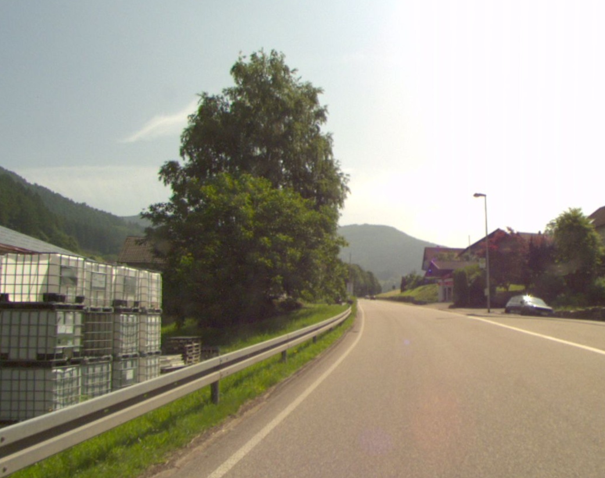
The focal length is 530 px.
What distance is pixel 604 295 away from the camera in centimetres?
3956

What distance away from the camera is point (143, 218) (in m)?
31.1

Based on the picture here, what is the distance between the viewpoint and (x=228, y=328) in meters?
31.3

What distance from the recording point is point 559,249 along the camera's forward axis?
1831 inches

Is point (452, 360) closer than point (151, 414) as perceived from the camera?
No

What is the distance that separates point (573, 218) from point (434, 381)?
41813 millimetres

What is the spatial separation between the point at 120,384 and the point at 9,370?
2327mm

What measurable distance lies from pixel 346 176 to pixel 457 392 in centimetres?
3280

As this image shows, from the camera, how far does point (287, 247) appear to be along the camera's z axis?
29.1 m

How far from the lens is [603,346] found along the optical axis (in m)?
13.4

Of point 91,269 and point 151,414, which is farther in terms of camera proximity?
point 91,269

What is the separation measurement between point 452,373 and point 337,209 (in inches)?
1110

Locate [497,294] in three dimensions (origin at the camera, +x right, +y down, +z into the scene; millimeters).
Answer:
(18984, 5220, 48144)

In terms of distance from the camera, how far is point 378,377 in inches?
407

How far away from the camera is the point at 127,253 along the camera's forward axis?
152ft

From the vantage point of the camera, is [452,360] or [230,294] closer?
[452,360]

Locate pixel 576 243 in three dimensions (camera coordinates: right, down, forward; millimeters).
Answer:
(24694, 196, 43747)

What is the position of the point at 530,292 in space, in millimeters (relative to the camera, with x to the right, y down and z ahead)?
(20790, 4659, 44601)

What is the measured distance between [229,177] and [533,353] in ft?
74.9

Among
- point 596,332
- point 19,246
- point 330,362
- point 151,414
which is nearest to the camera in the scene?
point 151,414

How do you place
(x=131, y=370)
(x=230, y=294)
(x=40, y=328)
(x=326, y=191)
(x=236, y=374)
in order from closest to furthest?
1. (x=236, y=374)
2. (x=40, y=328)
3. (x=131, y=370)
4. (x=230, y=294)
5. (x=326, y=191)

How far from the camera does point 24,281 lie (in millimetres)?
12009

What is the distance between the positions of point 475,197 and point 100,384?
1126 inches
